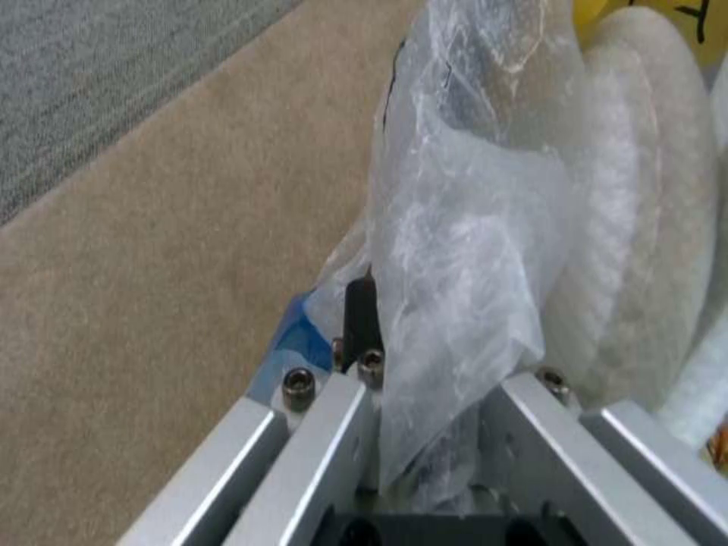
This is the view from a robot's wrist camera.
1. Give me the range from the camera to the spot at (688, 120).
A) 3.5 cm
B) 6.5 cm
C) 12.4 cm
C
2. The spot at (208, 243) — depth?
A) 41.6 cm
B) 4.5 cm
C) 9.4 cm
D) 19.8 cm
A
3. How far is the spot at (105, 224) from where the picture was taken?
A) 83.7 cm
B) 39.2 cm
B
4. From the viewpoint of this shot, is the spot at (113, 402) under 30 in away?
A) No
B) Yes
B
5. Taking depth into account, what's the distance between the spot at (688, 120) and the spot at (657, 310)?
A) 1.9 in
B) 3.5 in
A
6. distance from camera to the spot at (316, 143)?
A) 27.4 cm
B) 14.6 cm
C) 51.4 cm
C
